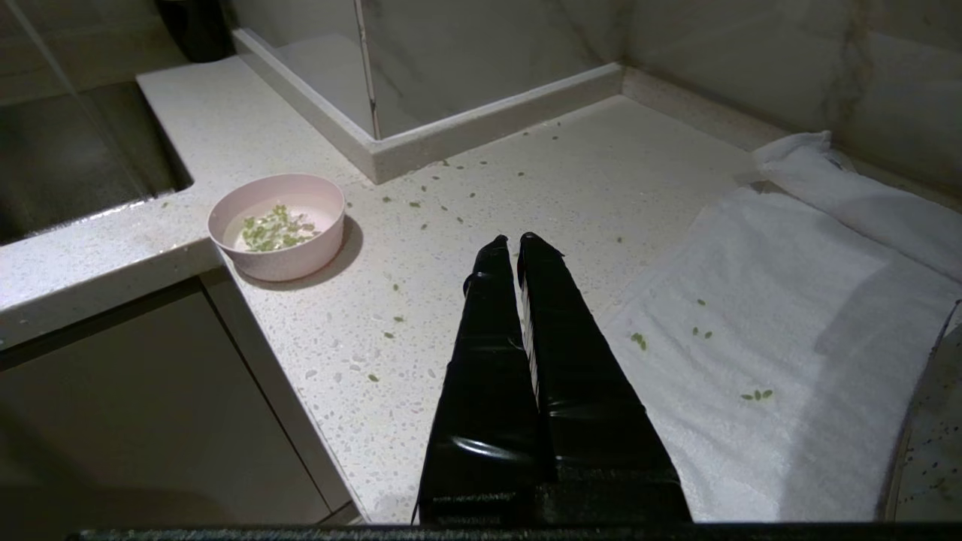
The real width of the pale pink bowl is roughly 0.120 metres.
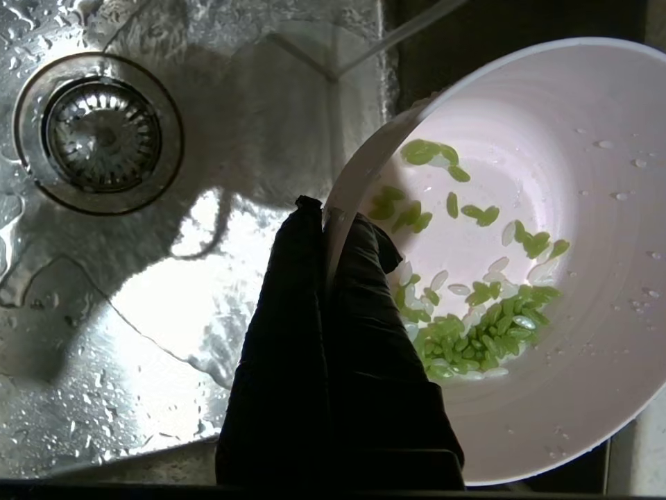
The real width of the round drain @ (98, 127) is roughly 0.117 metres.
